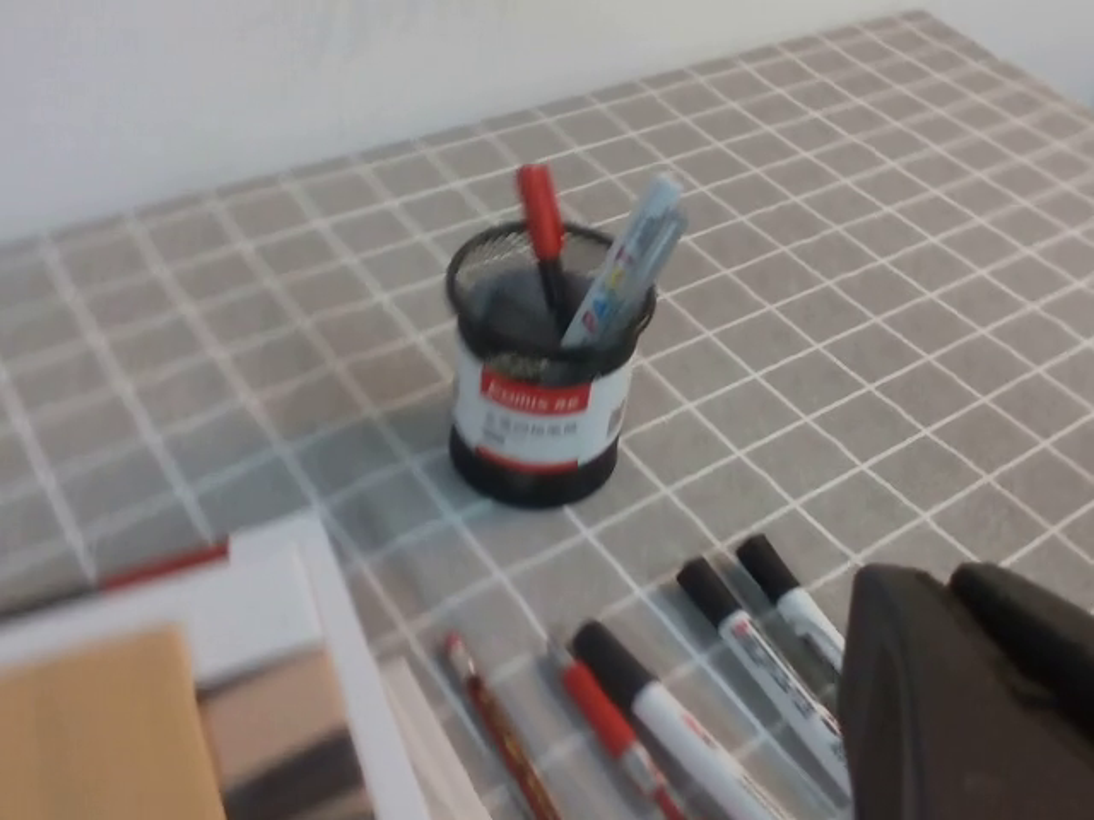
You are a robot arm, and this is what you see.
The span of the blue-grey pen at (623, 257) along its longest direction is 0.076 metres.
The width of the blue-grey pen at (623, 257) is 0.023 metres.
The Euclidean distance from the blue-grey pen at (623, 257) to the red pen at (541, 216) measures 0.043 metres.
